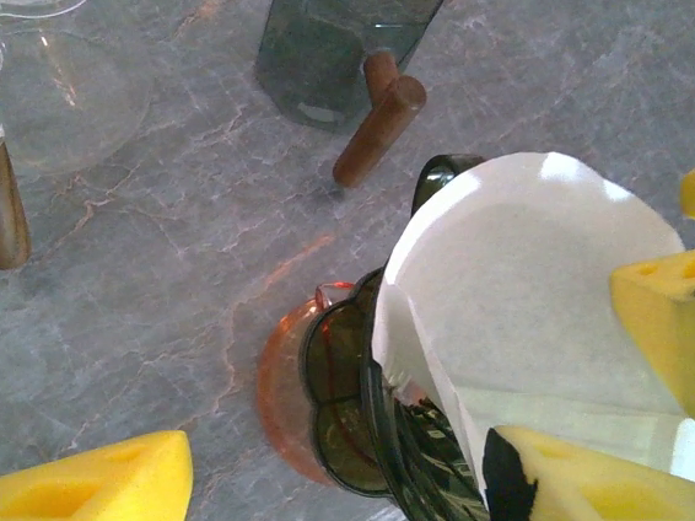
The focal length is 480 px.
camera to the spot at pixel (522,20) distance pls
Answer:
0.408 m.
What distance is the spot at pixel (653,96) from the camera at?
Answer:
0.440 m.
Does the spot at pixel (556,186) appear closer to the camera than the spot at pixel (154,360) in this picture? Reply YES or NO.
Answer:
YES.
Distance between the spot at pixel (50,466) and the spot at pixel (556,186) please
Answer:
0.129 m.
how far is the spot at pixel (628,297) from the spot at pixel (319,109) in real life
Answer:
0.217 m.
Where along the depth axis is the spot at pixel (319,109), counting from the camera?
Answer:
0.297 m.
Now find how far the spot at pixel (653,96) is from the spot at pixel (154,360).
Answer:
0.465 m.
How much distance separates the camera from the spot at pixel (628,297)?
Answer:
0.128 m.
